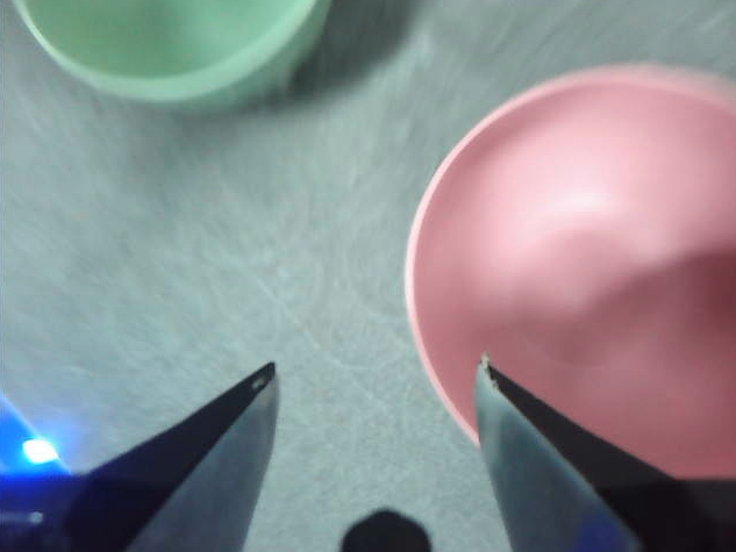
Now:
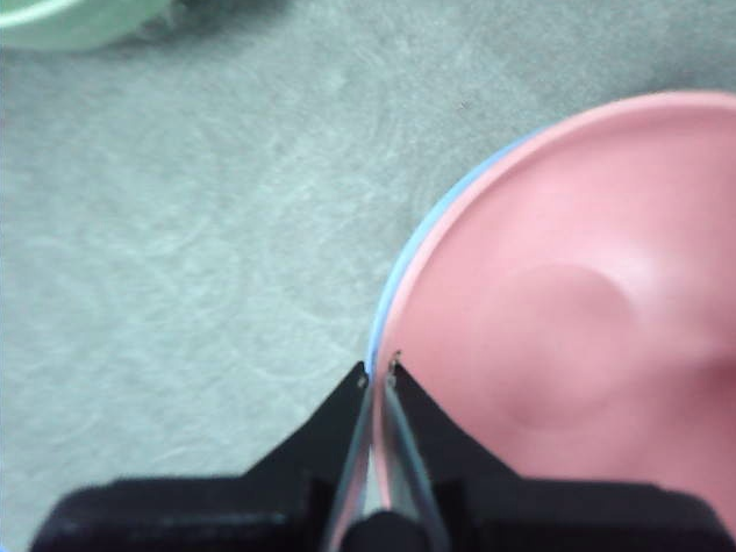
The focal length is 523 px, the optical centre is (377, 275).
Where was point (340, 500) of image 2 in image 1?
on the gripper
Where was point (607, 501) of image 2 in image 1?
on the gripper
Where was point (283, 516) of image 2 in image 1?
on the gripper
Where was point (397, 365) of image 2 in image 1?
on the gripper
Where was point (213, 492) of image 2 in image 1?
on the gripper
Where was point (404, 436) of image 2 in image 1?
on the gripper
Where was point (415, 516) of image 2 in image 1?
on the gripper
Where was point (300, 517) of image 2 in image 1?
on the gripper
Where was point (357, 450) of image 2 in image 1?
on the gripper
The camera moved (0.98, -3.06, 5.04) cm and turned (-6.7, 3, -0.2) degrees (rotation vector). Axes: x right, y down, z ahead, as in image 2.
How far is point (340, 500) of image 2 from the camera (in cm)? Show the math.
Match in image 1: it moves with the camera, so can't triangulate
Depth by eye ~ 7.9 cm
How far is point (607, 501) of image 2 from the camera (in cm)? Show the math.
Match in image 1: it moves with the camera, so can't triangulate
Depth by eye ~ 5.6 cm
